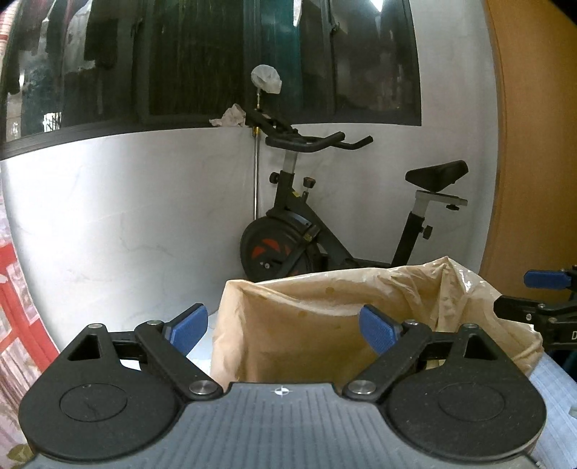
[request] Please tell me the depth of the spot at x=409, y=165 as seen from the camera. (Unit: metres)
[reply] 1.082 metres
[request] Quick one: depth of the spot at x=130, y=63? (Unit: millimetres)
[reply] 896 millimetres
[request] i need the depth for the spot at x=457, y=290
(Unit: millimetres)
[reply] 288 millimetres
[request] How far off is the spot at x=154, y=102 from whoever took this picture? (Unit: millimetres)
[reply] 1050 millimetres
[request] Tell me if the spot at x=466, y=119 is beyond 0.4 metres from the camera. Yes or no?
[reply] yes
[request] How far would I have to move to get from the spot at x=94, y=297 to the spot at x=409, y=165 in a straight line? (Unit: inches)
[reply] 56.3 inches
